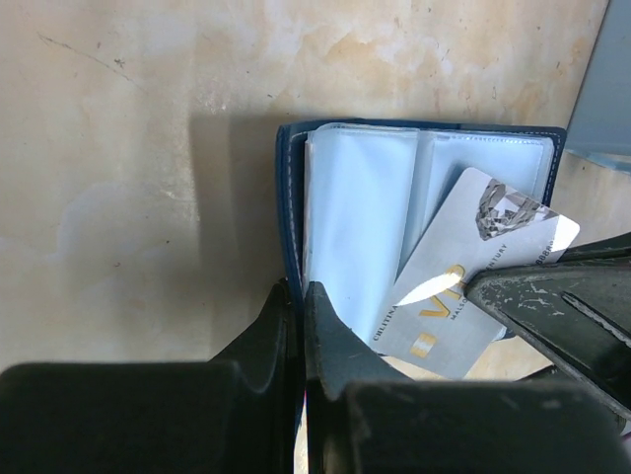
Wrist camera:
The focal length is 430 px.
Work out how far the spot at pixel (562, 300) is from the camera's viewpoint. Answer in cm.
roughly 17.2 cm

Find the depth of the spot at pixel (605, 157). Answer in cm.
roughly 25.2 cm

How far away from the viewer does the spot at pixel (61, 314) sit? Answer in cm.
roughly 11.2 cm

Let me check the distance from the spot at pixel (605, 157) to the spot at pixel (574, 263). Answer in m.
roughly 0.120 m

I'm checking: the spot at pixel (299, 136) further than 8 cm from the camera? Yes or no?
yes

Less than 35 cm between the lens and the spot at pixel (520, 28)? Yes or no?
yes

